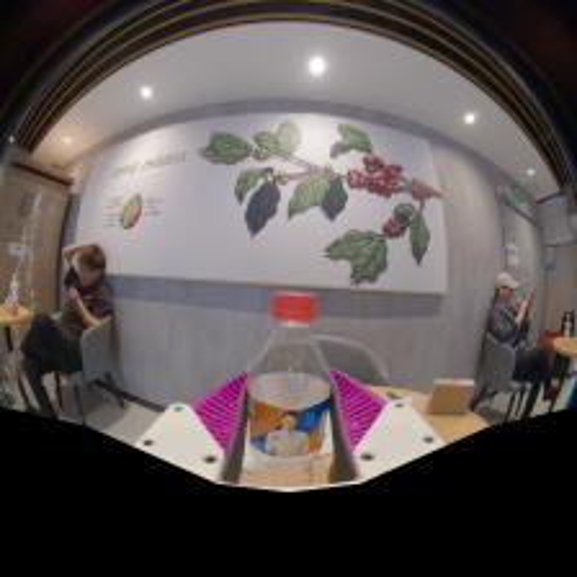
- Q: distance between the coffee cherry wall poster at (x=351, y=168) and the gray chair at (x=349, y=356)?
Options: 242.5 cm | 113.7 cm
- 113.7 cm
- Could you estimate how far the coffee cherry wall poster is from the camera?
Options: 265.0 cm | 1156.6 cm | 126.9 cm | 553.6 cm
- 126.9 cm
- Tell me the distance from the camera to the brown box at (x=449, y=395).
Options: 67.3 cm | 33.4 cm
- 33.4 cm
